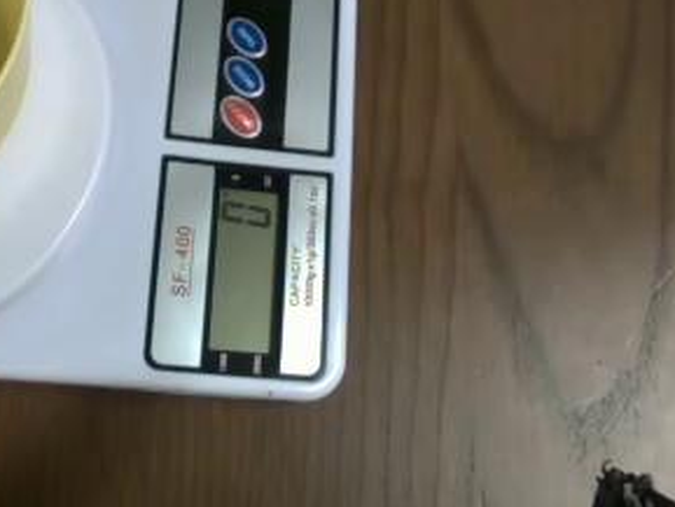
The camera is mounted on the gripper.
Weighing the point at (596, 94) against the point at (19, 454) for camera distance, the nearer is the point at (19, 454).
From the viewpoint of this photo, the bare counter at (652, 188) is 11.1 in away.
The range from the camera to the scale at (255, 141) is 9.8 in.
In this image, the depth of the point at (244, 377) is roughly 9.0 in.
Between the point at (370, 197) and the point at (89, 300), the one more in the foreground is the point at (89, 300).
